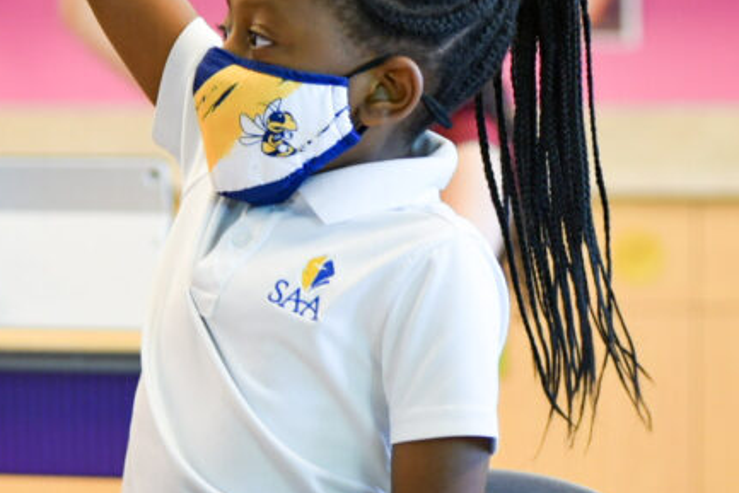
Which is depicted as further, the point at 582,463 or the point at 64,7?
the point at 582,463

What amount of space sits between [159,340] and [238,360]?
5.5 inches

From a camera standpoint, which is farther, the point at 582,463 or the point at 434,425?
the point at 582,463

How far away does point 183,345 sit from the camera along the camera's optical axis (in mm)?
2592

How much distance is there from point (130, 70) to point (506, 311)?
0.53 m

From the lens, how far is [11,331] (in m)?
4.69

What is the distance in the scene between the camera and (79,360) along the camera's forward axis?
14.7 feet

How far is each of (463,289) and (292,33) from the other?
25 cm

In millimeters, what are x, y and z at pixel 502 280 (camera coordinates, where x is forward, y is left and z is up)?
(2568, -85, -22)

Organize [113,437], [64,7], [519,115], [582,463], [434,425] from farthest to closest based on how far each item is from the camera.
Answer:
[582,463] → [64,7] → [113,437] → [519,115] → [434,425]

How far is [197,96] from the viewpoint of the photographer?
270 cm

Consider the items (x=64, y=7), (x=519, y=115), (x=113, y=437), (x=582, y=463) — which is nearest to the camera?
(x=519, y=115)

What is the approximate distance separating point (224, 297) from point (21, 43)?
20.2 feet

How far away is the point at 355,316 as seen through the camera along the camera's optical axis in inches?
97.2

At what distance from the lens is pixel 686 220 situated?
689 centimetres

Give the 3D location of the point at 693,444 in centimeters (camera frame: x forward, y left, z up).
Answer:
(689, -55, -34)

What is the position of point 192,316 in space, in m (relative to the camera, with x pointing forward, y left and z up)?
(2.59, 0.11, -0.05)

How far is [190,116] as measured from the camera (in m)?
2.86

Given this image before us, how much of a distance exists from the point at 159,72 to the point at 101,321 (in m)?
1.95

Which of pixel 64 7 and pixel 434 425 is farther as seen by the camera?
pixel 64 7

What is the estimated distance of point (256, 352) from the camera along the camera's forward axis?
2.52 m

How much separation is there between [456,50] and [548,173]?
186mm

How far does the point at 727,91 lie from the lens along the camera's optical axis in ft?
26.9
